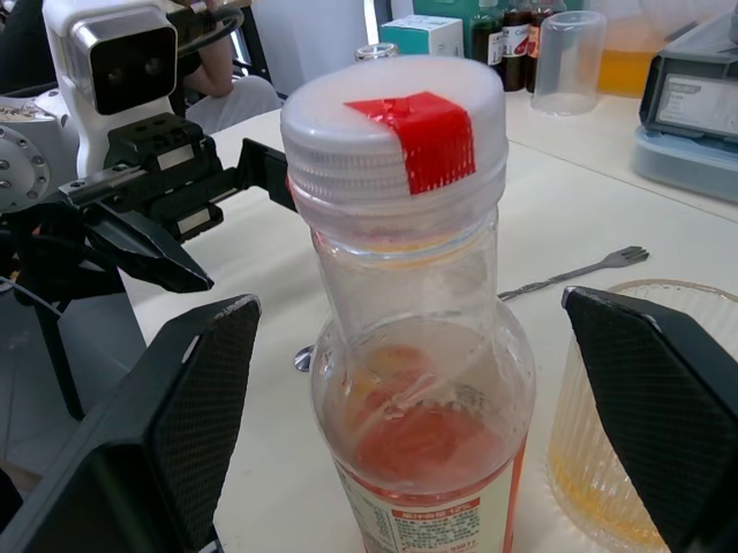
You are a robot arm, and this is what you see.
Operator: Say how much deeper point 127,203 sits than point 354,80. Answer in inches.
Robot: That's about 4.9 in.
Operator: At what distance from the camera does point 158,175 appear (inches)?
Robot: Around 8.5 in.
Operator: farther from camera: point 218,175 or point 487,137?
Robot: Looks like point 218,175.
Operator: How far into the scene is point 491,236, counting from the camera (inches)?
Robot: 3.4 in or so.
